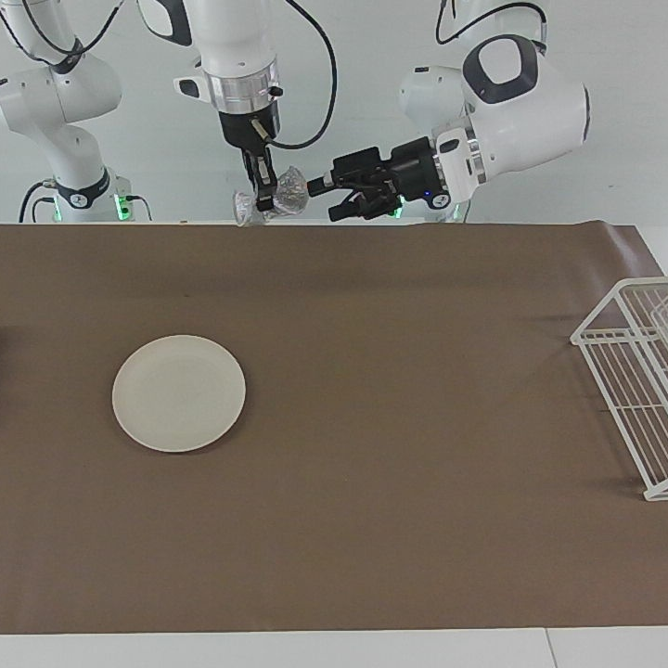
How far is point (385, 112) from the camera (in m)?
1.751
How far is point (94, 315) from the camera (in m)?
1.095
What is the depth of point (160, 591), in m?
0.812
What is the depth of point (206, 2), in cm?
57.4
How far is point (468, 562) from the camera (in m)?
0.841
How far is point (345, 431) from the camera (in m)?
0.964
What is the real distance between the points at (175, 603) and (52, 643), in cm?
17.0
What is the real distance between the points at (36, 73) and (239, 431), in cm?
77.4
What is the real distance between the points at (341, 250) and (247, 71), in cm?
62.3
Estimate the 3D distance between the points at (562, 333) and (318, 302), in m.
0.467
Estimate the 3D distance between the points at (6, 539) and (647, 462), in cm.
100.8
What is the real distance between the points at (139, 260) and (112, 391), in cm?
32.1
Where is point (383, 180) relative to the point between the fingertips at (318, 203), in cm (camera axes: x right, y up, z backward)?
7.9, 1.7, 5.7
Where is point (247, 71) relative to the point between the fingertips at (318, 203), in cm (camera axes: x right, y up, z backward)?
-9.7, 10.5, 17.4
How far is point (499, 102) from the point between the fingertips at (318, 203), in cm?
25.5
